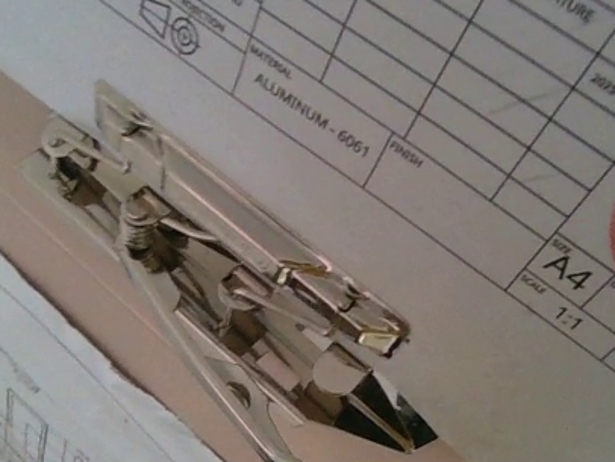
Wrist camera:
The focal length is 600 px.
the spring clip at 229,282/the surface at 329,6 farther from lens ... The spring clip at 229,282
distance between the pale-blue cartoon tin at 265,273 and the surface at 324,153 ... Pale-blue cartoon tin not visible
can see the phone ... No
